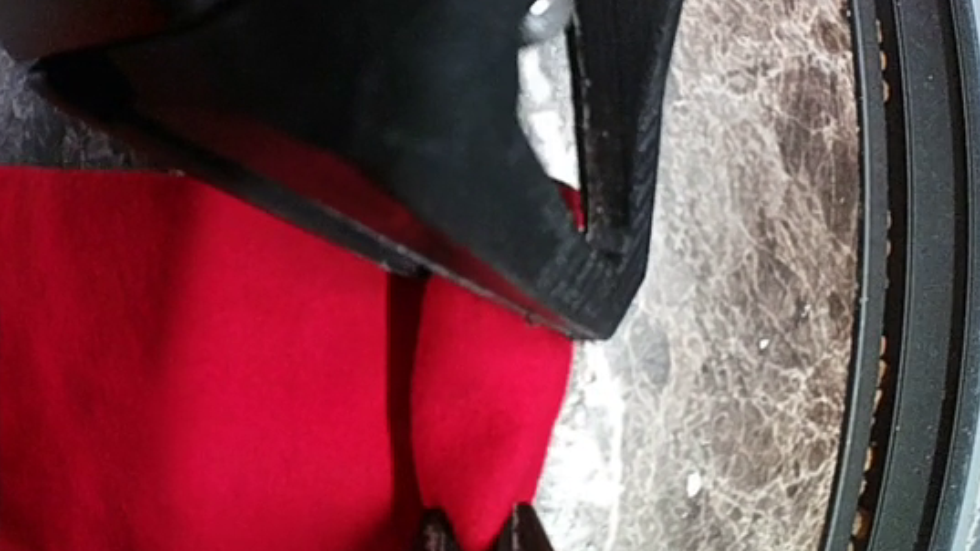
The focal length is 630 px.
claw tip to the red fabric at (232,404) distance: 4.5 cm
